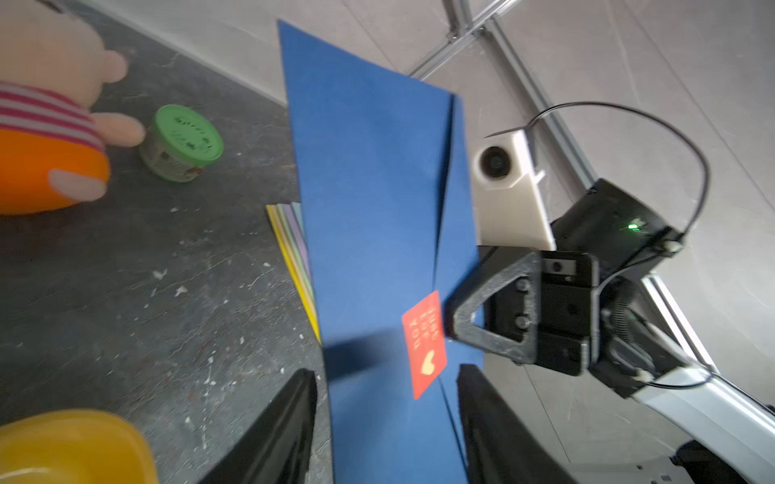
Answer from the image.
Question: If the plush doll is towed to the right on screen, is it being pulled toward the envelope?
Answer: Yes.

Question: With the camera looking straight north, which compass direction, east or west, leads from the plush doll toward the envelope?
Answer: East.

Question: To stretch a string straight from the camera to one object, which needs the shorter string, the envelope or the plush doll?
Answer: The envelope.

